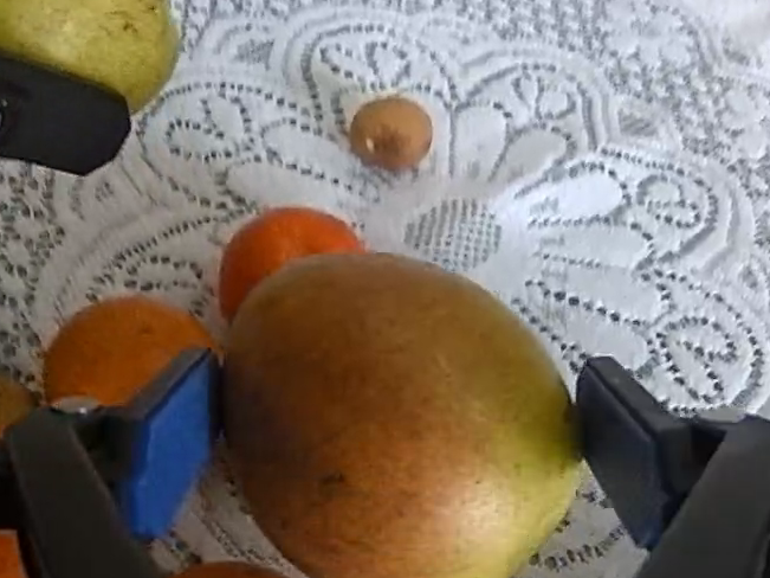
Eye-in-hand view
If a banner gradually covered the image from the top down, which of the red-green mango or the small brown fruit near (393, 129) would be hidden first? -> The small brown fruit.
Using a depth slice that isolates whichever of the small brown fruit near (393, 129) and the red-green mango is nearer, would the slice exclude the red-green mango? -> No.
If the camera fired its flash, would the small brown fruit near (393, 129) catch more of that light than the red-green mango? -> No.
